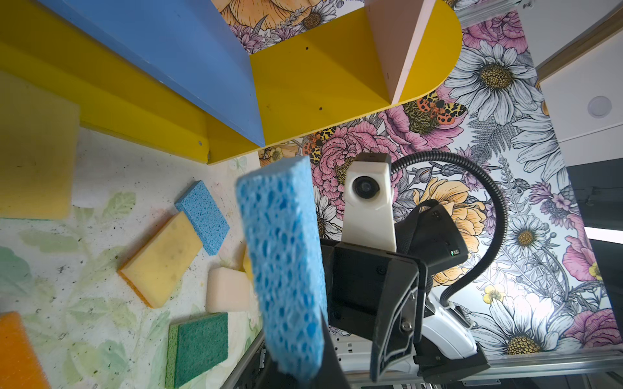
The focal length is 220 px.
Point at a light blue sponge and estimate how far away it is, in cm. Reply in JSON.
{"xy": [198, 204], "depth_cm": 41.0}
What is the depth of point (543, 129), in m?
0.681
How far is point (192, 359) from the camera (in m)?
0.318
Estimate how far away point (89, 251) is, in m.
0.244
